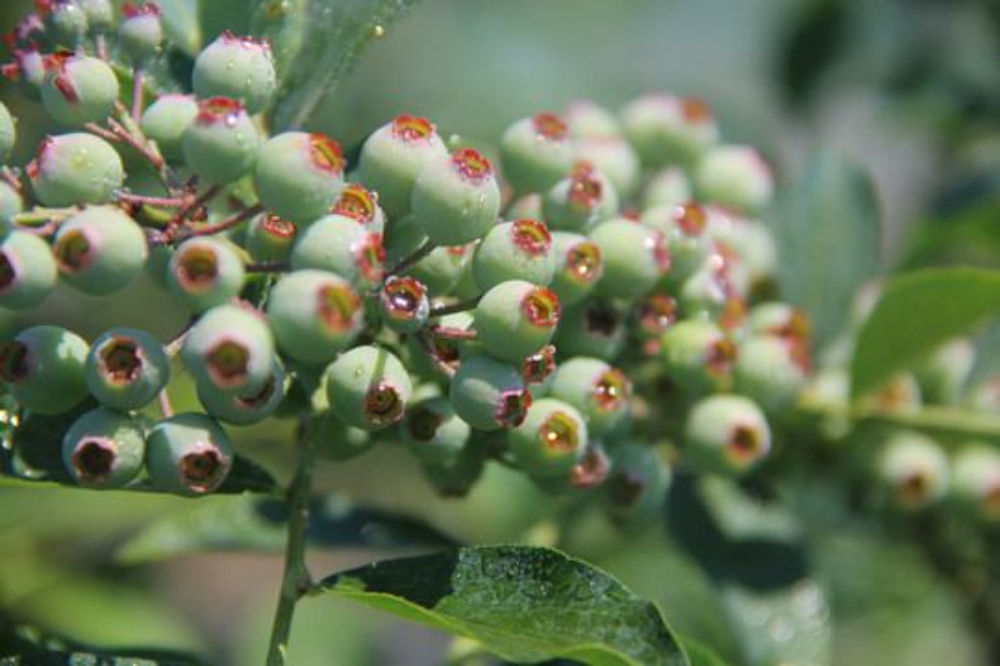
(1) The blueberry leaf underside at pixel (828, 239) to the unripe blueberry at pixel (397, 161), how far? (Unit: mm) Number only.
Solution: 81
